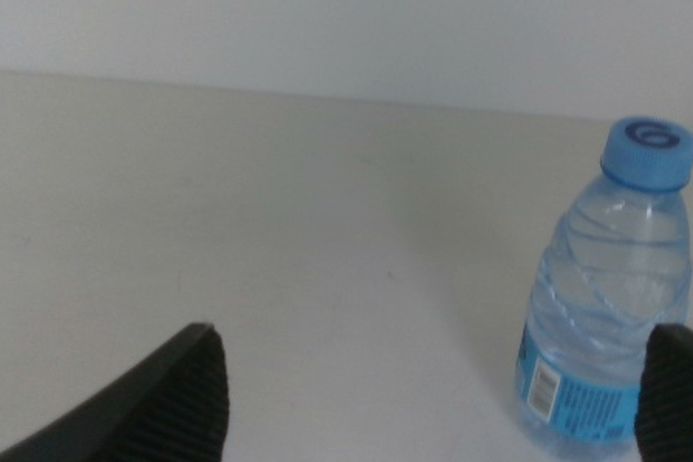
How far to go forward till I'm level with the bottle (inches)?
=> 5.7 inches or so.
Is the bottle located at the right of the gripper, in this picture? Reply YES or NO.
=> YES
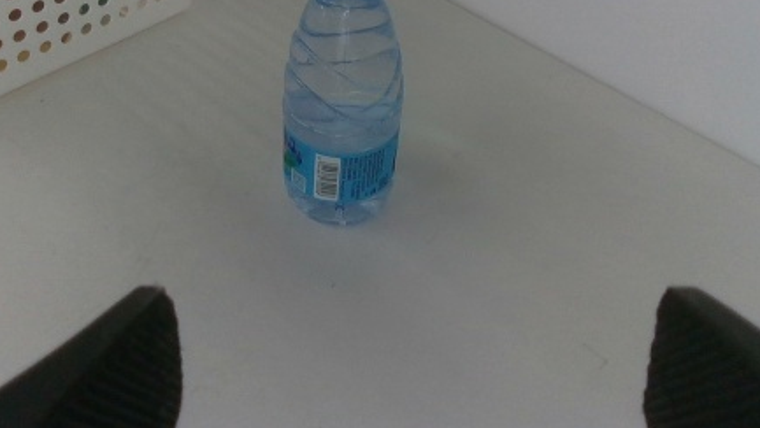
How far to go forward till I'm level with the bottle (inches)?
=> 11.1 inches or so.
Is the bottle located at the right of the gripper, in this picture? Reply YES or NO.
=> NO
